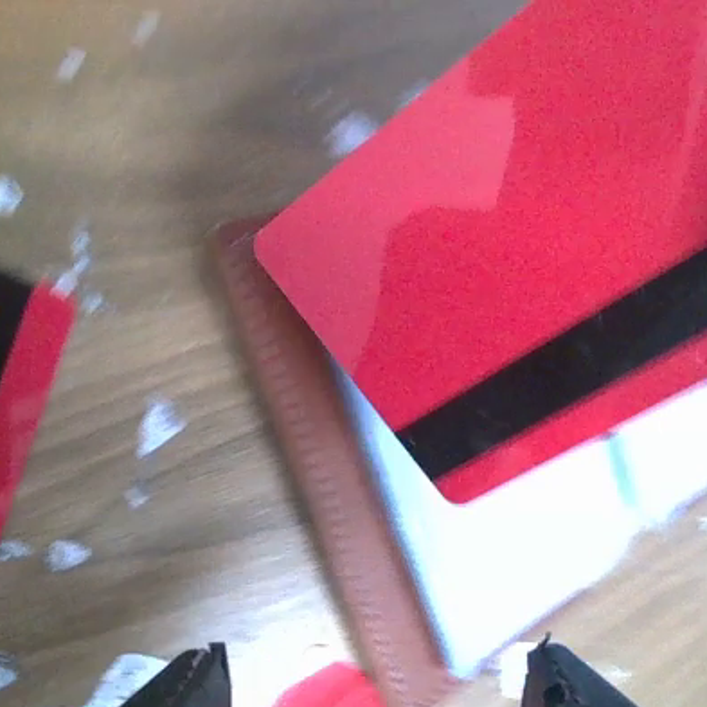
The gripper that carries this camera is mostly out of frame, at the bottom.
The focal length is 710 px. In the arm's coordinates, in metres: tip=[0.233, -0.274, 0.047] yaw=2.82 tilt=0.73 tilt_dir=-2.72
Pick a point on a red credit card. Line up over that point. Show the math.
Red credit card: at (519, 268)
Spot straight below the gripper: (253, 631)
Gap right in the picture ≈ 0.017 m
Gap up in the picture ≈ 0.056 m
Picture right, in the arm's axes = (cos(yaw), sin(yaw)) = (cos(2.82), sin(2.82)) = (-0.949, 0.316)
Picture up, in the arm's axes = (-sin(yaw), cos(yaw)) = (-0.316, -0.949)
Move = gap right × picture right + gap up × picture up = 0.017 × (-0.949, 0.316) + 0.056 × (-0.316, -0.949) = (-0.034, -0.048) m
New position = tip + move = (0.233, -0.274) + (-0.034, -0.048) = (0.199, -0.322) m
Distance to move = √((-0.034)² + (-0.048)²) = 0.059 m
Lined up already (within 0.02 m)? 0.059 ≥ 0.02, so no
